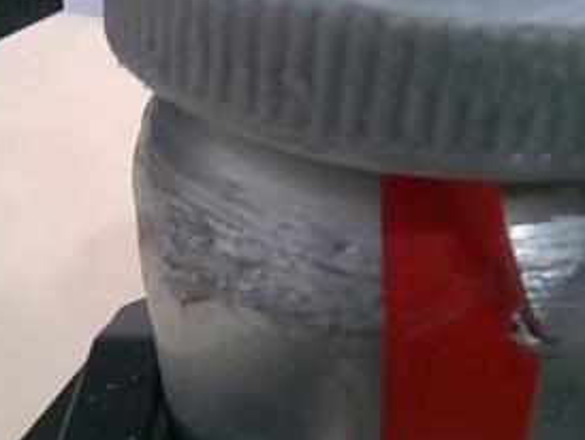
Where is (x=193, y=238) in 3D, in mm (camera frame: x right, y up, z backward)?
(-7, -1, -59)

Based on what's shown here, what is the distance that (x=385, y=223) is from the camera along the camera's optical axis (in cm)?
5.3

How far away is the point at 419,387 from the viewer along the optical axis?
0.181 ft

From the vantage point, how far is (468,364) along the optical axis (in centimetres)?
5.4

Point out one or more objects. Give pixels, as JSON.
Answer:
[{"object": "lid", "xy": [438, 9]}]

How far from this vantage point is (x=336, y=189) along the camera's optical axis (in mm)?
54

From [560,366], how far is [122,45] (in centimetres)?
3.7

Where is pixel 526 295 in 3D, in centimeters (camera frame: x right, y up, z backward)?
(1.5, -0.5, -5.4)

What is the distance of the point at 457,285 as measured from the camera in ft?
0.175

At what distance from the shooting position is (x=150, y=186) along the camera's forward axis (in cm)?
6.2

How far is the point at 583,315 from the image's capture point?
0.181 feet

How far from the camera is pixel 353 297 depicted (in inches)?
2.13

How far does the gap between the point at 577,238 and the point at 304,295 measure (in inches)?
0.72
